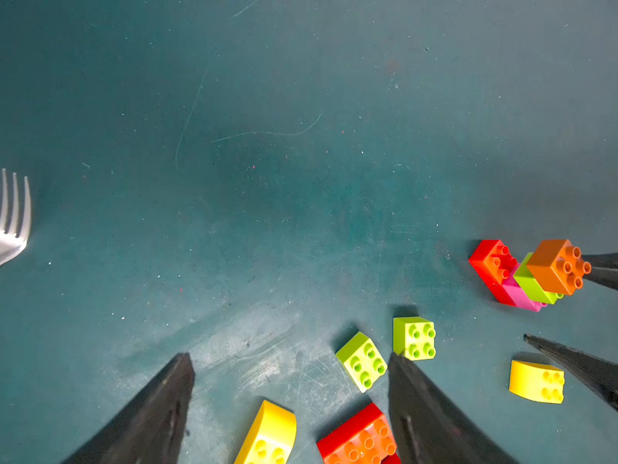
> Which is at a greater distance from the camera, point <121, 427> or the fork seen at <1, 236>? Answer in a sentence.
That's the fork seen at <1, 236>.
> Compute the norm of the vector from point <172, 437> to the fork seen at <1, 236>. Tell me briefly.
Somewhere around 19.9 cm.
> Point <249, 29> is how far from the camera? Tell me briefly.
22.8 cm, roughly.
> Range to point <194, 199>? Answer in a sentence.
It's about 21.0 cm away.
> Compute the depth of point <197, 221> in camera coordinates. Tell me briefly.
Depth: 21.0 cm.
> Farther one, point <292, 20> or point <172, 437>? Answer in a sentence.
I'd go with point <292, 20>.
